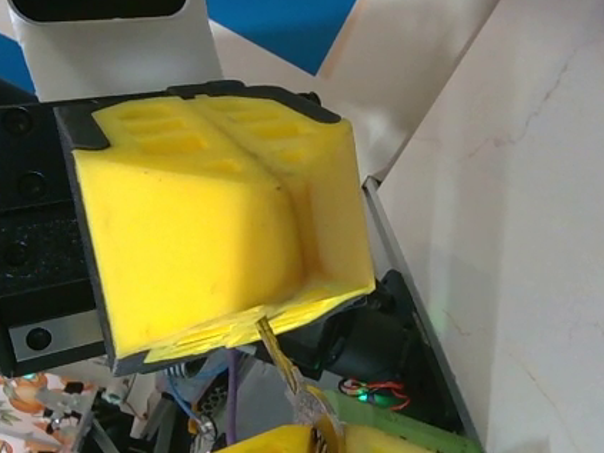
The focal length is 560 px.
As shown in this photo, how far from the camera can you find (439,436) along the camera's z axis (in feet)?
1.121

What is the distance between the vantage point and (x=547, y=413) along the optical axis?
312mm

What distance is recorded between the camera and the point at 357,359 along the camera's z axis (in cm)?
43.5

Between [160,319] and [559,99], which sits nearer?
[160,319]

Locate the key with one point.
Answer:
(280, 355)

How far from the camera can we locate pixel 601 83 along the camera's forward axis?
39.3 centimetres

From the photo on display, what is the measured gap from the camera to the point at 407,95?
697 mm

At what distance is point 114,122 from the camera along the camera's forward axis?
110mm

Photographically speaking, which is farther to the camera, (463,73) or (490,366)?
(463,73)

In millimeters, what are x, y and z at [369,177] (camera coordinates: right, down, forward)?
(89, -64, 742)

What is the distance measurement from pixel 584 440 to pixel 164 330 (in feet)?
0.909

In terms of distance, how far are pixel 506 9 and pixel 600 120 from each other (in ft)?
0.845

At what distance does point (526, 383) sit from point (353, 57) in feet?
1.481

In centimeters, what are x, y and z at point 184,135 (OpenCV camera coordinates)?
(-2.1, -1.6, 10.3)

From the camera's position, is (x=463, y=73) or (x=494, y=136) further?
(x=463, y=73)

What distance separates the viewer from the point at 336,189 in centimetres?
8.9

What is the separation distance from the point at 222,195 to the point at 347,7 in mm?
619

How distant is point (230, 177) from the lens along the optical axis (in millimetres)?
80
